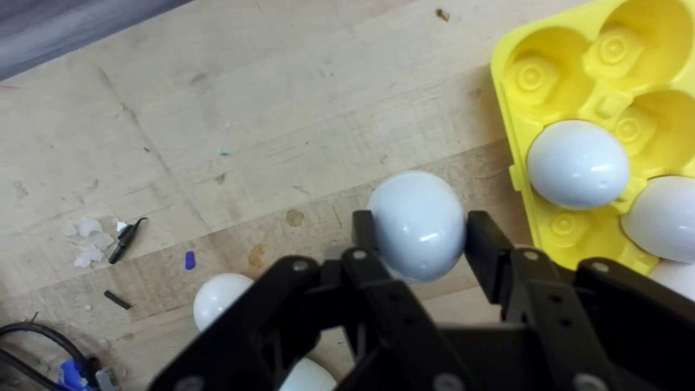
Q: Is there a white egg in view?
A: Yes.
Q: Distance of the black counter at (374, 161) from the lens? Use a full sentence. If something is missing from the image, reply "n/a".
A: n/a
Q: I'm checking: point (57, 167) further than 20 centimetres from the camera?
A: Yes.
